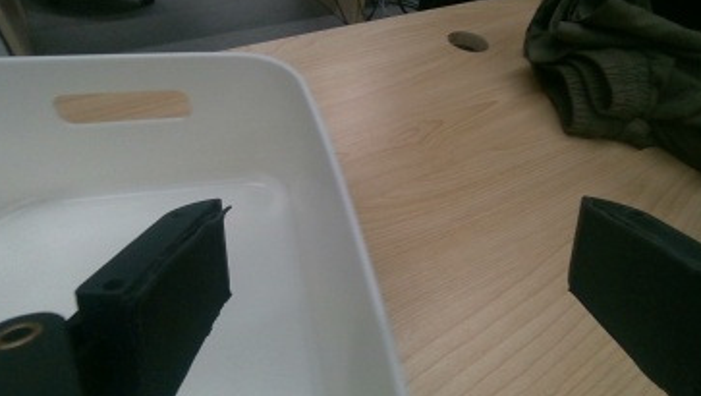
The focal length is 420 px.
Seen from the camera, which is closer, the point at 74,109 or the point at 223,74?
the point at 223,74

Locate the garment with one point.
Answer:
(651, 80)

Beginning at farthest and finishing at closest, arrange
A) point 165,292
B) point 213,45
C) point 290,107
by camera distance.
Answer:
1. point 213,45
2. point 290,107
3. point 165,292

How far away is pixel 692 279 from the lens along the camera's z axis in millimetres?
65

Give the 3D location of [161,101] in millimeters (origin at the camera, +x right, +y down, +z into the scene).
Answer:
(-159, -81, 352)

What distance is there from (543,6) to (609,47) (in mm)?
78

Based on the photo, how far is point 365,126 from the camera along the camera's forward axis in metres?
0.356

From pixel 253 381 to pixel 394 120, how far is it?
23.9cm

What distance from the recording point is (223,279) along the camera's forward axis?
94 mm

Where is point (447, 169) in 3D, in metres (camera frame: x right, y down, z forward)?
(0.076, -0.023, 0.330)

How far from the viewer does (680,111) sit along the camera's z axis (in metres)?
0.347

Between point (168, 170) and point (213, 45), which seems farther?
point (213, 45)

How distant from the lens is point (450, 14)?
0.531 metres

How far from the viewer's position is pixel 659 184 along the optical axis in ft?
1.131

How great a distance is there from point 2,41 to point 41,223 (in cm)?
127.1

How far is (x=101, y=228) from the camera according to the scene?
0.260m

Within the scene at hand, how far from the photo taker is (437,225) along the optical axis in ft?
0.950

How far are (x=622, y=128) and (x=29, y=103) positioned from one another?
438mm
